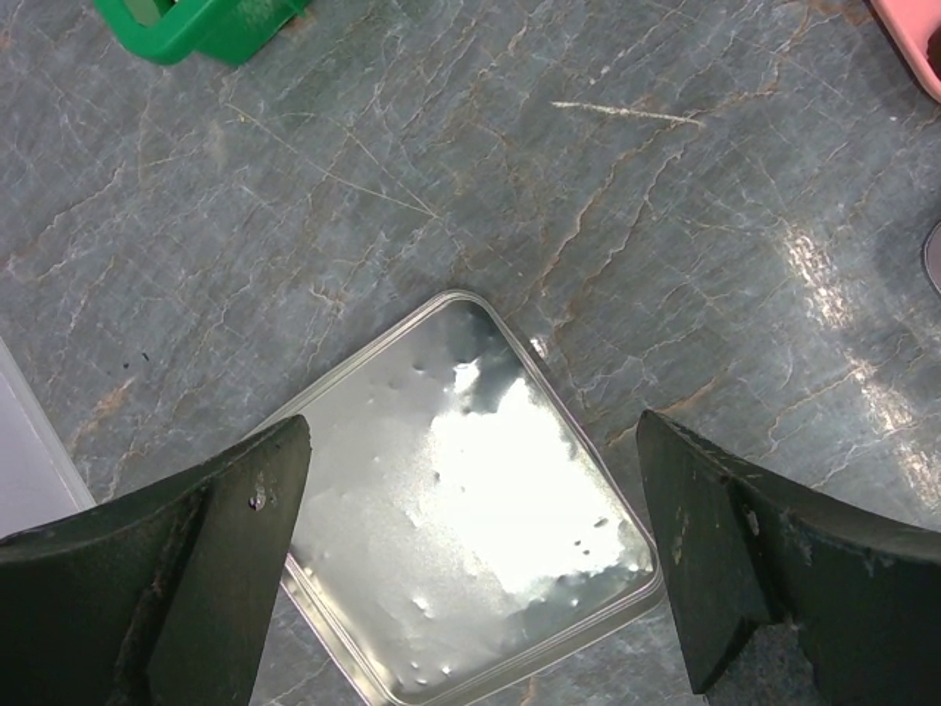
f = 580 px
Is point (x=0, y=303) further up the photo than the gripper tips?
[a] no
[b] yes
b
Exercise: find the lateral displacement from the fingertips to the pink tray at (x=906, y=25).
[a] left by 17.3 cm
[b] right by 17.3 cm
b
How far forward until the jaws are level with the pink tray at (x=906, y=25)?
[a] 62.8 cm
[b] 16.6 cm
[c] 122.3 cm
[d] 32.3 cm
b
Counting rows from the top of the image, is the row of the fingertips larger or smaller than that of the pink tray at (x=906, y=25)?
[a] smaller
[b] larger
b
